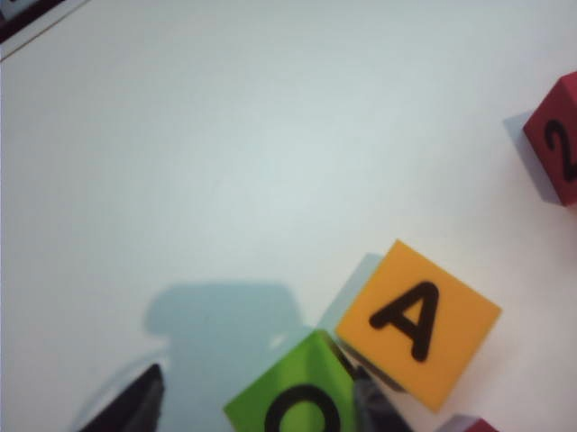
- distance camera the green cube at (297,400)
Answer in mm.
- about 169mm
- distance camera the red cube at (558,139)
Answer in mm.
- about 204mm
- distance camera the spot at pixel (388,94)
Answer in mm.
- about 255mm
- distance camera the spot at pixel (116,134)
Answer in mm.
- about 282mm
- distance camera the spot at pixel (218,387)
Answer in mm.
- about 225mm
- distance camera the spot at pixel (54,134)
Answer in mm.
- about 292mm
